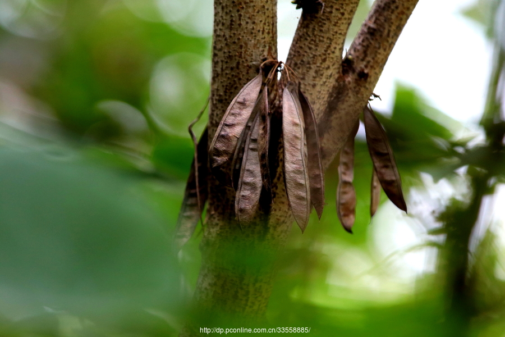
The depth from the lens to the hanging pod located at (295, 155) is 290 millimetres.
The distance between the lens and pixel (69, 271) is 169 millimetres.
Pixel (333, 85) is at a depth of 332 millimetres.
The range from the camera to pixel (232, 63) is 314 millimetres.
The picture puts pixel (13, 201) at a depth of 173 millimetres.
